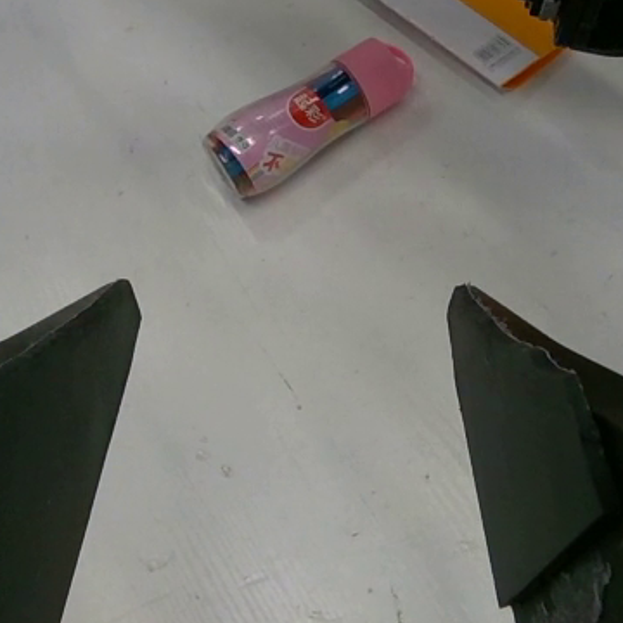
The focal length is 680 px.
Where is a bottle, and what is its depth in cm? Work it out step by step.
Location: (260, 146)
Endpoints: (295, 86), (332, 140)
Size in pixels = sqrt((332 - 295)^2 + (140 - 86)^2) = 65 px
Physical size ≈ 3.8 cm
Depth = focal length * physical size / size in pixels = 680 * 3.8 / 65 = 39.8 cm
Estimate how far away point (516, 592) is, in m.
0.101
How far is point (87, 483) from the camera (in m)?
0.119
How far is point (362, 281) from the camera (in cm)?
37.6
